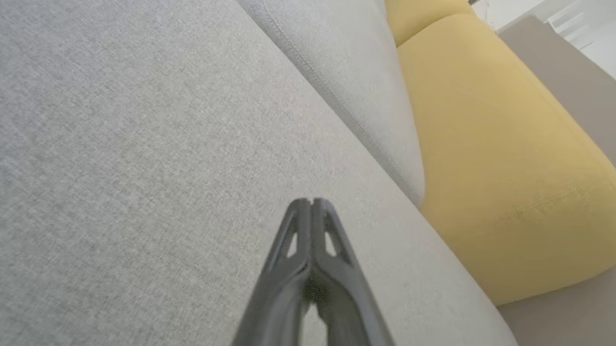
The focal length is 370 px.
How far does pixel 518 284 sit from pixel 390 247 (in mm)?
604

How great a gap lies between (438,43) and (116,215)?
1.442 meters

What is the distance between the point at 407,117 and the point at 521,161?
269 millimetres

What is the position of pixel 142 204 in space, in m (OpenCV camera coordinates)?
(-0.081, 0.016, 0.178)

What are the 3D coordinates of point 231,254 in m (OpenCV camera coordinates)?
(-0.043, 0.046, 0.206)

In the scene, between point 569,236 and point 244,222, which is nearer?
point 244,222

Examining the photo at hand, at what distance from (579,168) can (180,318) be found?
784 millimetres

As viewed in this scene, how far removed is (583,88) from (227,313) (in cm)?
144.4

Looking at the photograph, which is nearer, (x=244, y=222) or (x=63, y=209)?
(x=63, y=209)

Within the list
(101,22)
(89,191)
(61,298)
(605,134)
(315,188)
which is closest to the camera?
(61,298)

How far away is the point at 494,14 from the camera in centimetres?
191.2

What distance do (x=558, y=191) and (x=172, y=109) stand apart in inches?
28.64

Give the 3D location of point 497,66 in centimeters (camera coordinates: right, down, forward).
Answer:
(55.7, -31.3, 106.4)

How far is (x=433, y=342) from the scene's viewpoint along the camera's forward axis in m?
0.344

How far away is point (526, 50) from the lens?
5.019ft

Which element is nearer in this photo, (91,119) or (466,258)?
(91,119)

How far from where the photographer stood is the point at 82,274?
0.145 meters

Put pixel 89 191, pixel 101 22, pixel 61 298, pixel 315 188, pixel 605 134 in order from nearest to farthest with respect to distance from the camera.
pixel 61 298, pixel 89 191, pixel 101 22, pixel 315 188, pixel 605 134

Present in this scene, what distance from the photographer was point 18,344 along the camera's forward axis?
0.397ft

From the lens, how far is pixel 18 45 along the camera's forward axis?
166 mm

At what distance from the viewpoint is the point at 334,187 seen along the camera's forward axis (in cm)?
33.6

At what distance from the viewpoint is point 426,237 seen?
0.493 metres

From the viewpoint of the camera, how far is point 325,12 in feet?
2.355
